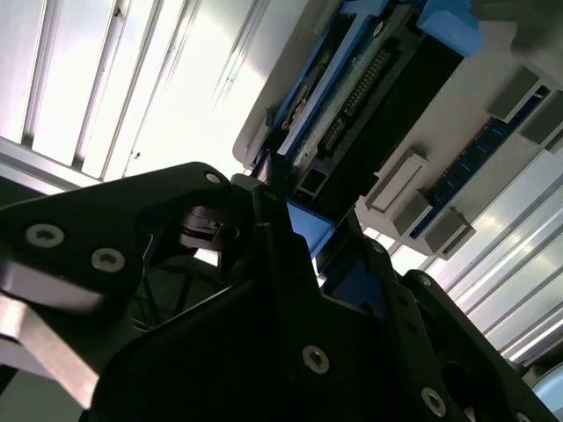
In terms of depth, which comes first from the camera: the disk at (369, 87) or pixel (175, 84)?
The disk at (369, 87).
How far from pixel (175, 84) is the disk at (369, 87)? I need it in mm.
188 mm.
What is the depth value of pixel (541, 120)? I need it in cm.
24.9 cm.
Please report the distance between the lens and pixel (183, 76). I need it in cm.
25.2 cm.
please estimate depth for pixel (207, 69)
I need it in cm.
24.9 cm.
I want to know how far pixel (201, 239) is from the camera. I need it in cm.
10.5 cm.
